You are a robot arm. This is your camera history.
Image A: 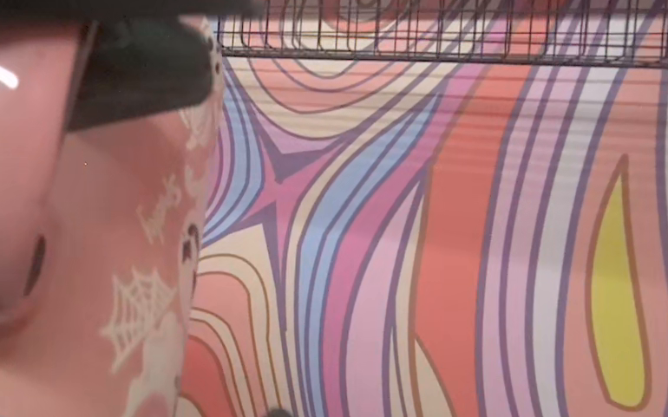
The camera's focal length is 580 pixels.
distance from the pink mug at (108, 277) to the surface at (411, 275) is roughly 40.7 cm
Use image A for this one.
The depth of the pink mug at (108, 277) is 9.4 cm.
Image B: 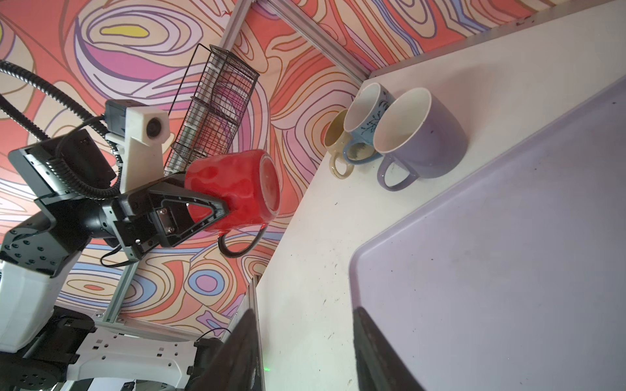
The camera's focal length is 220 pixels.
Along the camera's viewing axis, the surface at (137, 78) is 55.8 cm out.
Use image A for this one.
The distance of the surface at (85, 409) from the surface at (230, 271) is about 42.7 cm.
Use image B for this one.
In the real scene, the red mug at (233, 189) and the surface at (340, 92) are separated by 58.8 cm, point to point.
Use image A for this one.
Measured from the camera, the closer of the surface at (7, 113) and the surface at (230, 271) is the surface at (7, 113).
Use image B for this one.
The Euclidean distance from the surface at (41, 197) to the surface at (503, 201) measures 49.3 cm.
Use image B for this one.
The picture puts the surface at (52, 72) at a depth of 51.3 cm.
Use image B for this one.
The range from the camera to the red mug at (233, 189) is 23.2 cm.
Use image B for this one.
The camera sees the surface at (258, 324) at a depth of 60.1 cm.
